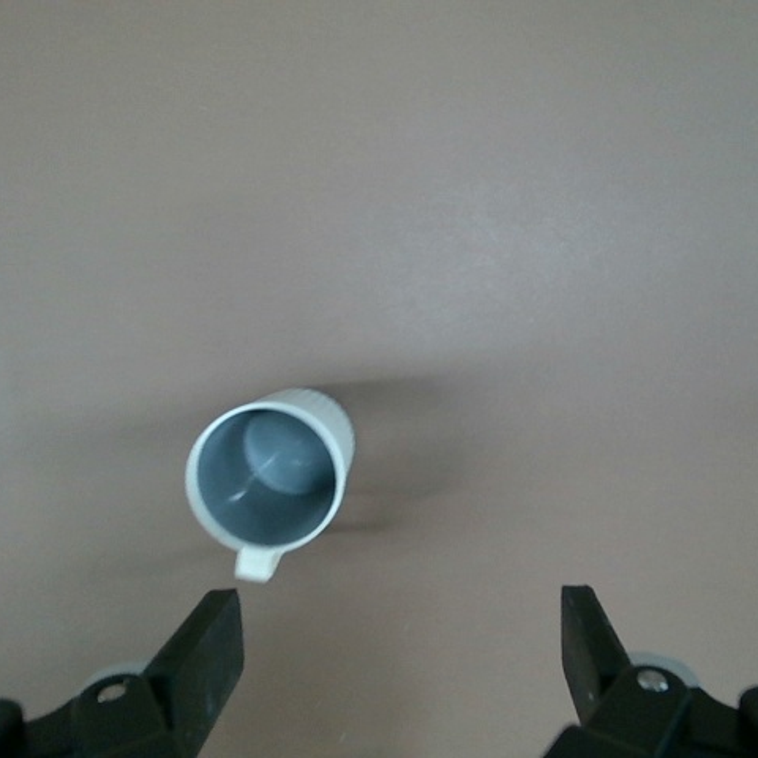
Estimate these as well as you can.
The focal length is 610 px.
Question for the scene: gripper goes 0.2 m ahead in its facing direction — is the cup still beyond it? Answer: Yes.
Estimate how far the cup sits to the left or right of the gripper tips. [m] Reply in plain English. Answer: Centering the tool tip on the cup calls for a sideways translation of 0.11 m to the left.
